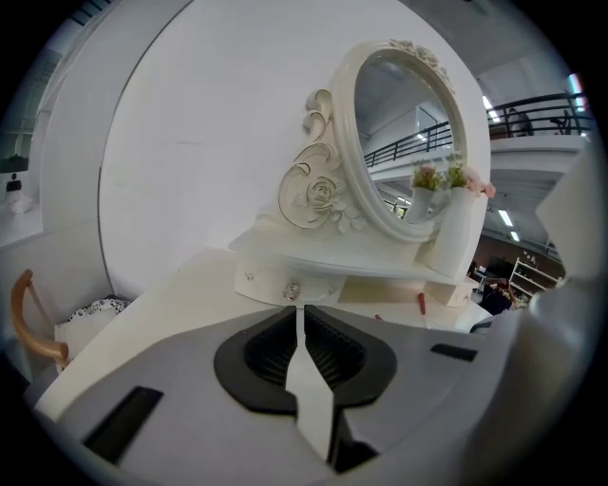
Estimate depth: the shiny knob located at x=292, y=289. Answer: It's about 20.0 cm away.
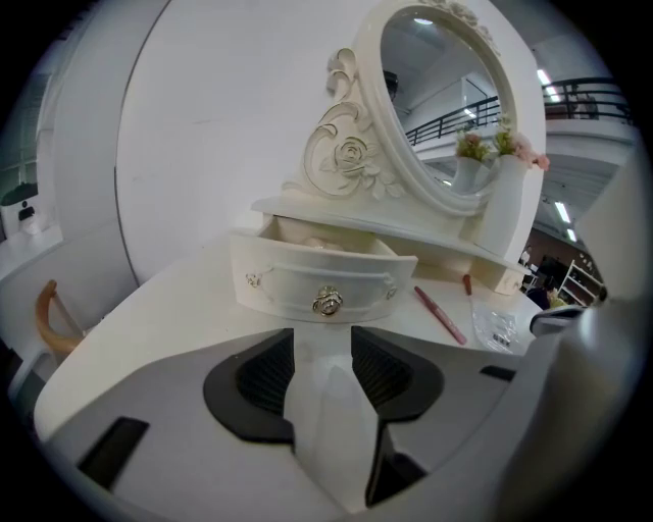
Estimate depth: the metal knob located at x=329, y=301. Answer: It's about 12.7 cm away.
